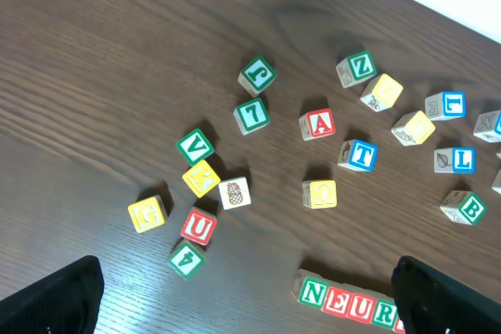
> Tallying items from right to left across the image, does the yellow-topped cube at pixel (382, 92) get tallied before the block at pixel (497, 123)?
no
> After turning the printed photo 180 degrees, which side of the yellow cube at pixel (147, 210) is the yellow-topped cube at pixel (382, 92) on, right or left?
left
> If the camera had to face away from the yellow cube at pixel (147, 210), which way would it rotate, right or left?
right
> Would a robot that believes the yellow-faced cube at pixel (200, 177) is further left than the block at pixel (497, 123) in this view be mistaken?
no
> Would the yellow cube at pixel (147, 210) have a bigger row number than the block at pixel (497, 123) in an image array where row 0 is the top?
yes
